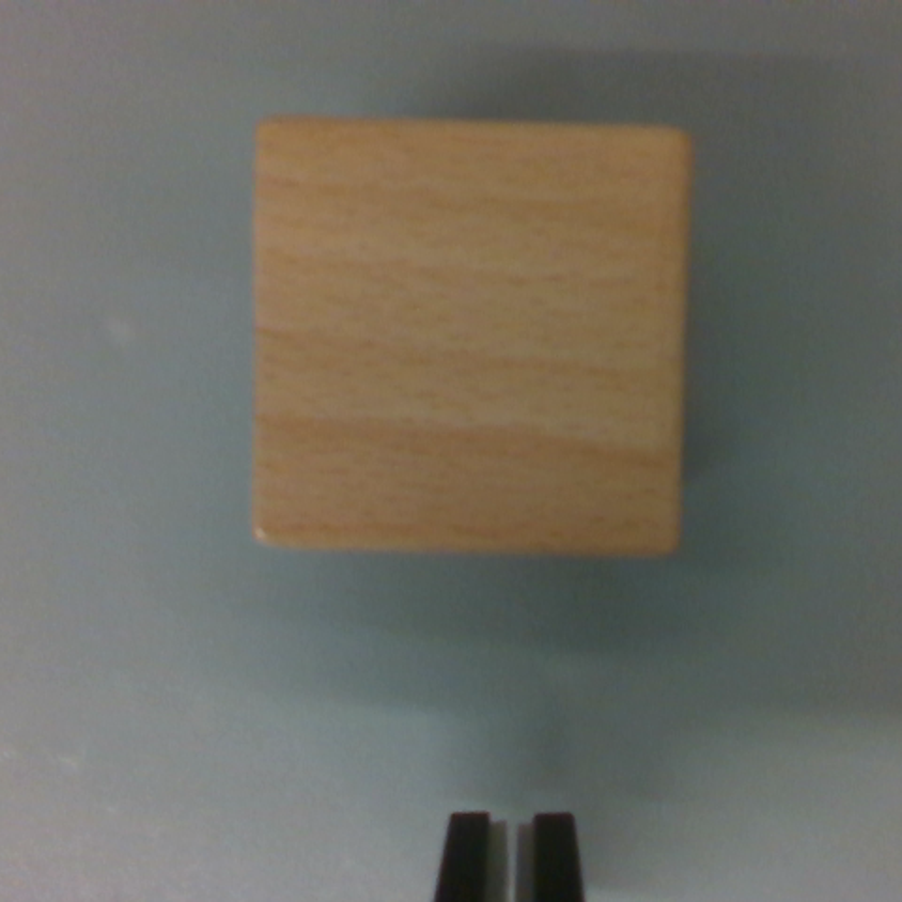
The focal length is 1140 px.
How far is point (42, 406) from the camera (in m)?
0.159
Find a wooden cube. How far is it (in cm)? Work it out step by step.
Position in the image: (472, 282)
Endpoints: (255, 331), (682, 341)
Size in the image = sqrt((682 - 255)^2 + (341 - 331)^2) = 427 px
Physical size: about 4.3 cm
Depth = focal length * physical size / size in the image = 1140 * 4.3 / 427 = 11.5 cm
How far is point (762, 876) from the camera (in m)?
0.164
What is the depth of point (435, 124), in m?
0.115
